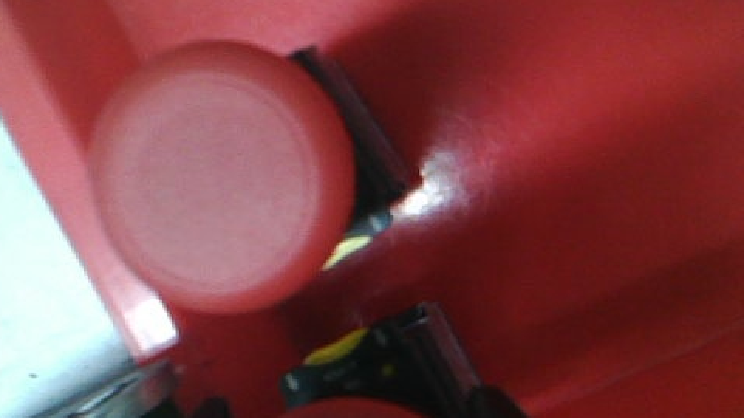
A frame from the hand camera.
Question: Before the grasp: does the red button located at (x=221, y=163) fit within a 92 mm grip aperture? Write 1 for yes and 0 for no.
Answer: 1

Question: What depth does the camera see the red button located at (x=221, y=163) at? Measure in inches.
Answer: 4.2 in

